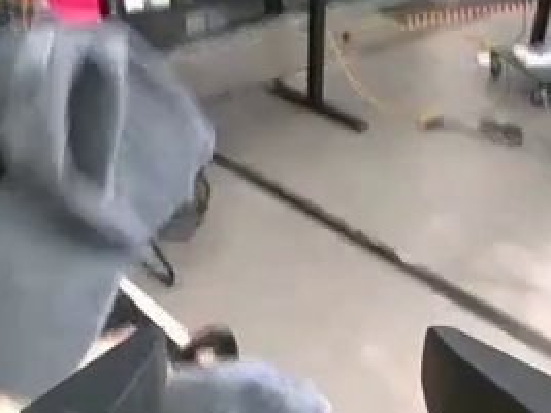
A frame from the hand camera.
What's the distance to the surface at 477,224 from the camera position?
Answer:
The surface at 477,224 is at a depth of 2636 millimeters.
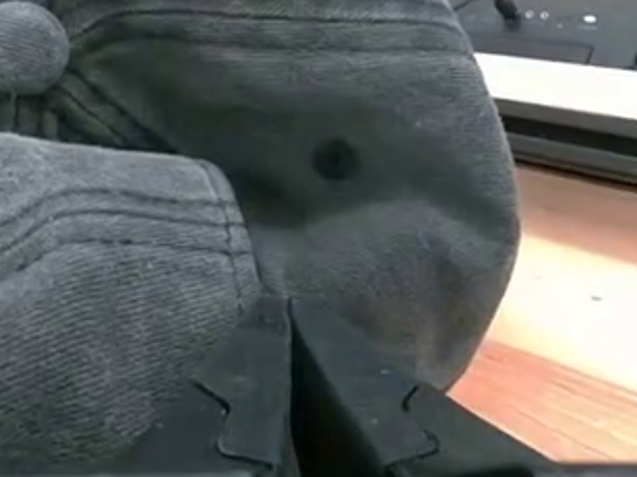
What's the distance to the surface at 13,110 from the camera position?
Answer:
The surface at 13,110 is at a depth of 125 millimeters.
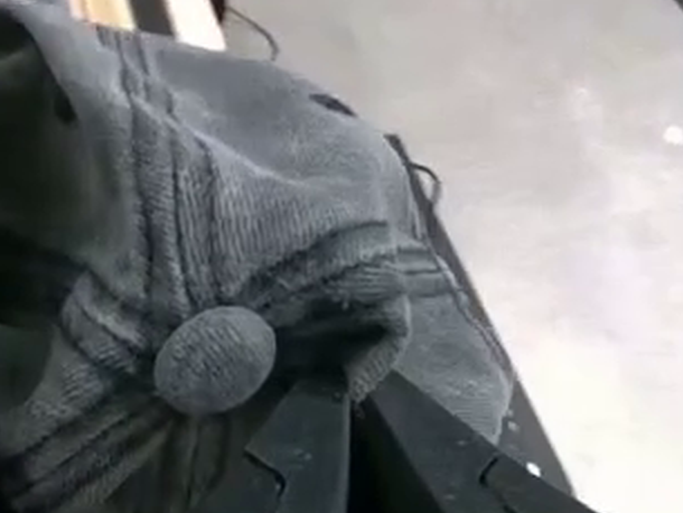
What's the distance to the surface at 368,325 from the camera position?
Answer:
The surface at 368,325 is at a depth of 103 millimeters.
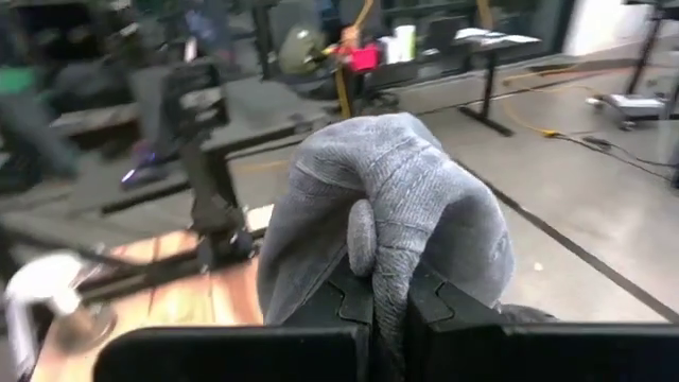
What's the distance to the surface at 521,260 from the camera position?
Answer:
The surface at 521,260 is at a depth of 1863 millimeters.
